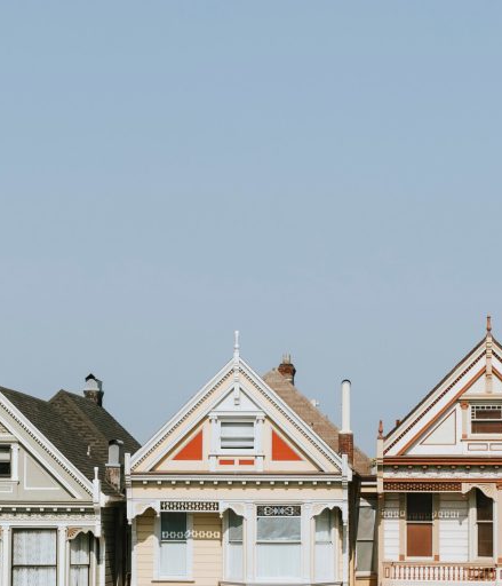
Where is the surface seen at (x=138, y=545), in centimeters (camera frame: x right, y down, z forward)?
(-361, 811, 5329)

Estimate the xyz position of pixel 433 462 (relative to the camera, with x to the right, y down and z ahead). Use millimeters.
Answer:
(5765, 5349, 52155)

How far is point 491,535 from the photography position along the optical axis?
2065 inches

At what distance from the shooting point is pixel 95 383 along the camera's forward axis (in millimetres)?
64837

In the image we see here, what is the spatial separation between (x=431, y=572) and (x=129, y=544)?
10.3 metres

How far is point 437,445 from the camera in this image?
52.6 m

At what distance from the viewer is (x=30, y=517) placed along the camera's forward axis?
52384 millimetres

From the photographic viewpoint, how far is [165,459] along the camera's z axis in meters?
53.0

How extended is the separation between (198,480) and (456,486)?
8157mm

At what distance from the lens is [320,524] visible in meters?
52.7

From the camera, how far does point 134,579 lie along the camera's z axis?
2087 inches

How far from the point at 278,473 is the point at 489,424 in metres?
6.90

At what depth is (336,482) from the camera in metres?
52.2

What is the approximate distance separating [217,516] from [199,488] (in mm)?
1188

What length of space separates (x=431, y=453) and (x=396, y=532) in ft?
9.21

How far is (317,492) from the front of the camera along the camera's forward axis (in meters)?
52.3

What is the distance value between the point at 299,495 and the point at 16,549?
9121mm

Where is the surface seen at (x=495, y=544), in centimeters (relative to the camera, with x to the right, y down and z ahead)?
(766, 785, 5187)
